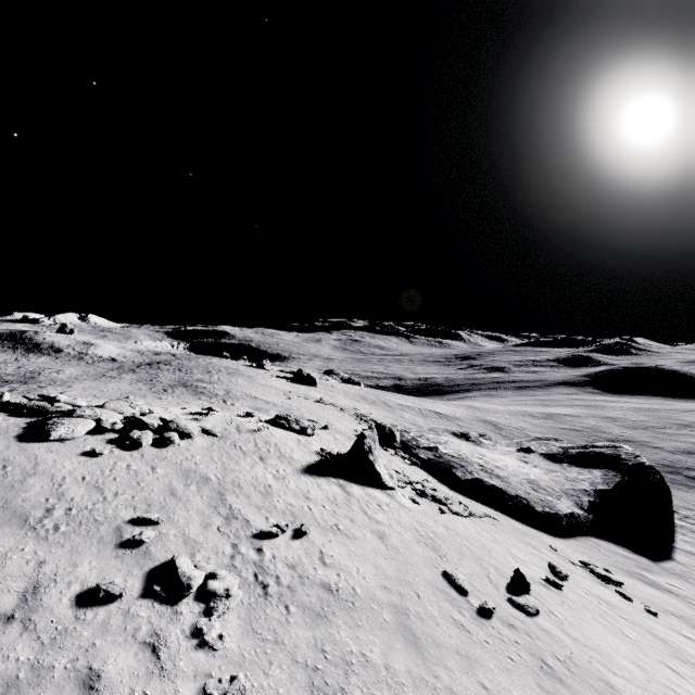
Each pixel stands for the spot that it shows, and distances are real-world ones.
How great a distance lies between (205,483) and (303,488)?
4.42m

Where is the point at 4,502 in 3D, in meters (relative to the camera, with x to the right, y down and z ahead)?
(-9.60, 4.33, 9.73)

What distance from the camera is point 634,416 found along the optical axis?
76375 mm

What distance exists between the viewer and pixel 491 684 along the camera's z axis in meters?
8.82

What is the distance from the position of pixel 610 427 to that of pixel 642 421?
11061 mm

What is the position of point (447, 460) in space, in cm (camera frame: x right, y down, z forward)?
(891, 1006, 3081)

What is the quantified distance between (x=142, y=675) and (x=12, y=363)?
6560 centimetres

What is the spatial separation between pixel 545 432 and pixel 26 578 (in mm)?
67226

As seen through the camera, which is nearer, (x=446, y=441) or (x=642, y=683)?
(x=642, y=683)

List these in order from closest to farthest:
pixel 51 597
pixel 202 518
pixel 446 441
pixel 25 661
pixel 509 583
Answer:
1. pixel 25 661
2. pixel 51 597
3. pixel 202 518
4. pixel 509 583
5. pixel 446 441

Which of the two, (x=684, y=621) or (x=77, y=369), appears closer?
(x=684, y=621)

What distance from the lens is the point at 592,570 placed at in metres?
18.3

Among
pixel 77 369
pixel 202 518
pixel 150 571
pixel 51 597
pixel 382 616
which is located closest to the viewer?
pixel 51 597

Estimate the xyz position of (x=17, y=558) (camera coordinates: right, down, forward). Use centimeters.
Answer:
(-792, 508, 835)

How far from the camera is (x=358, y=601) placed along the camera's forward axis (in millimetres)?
10344

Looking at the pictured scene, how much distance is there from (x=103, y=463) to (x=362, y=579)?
33.1 feet

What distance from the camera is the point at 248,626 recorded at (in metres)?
8.52

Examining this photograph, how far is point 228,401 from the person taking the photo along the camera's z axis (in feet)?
113

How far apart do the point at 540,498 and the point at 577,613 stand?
14287 millimetres

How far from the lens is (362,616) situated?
9820 millimetres

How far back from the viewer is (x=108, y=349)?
75.2m

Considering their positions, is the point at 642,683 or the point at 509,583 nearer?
the point at 642,683

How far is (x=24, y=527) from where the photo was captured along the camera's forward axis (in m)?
9.22
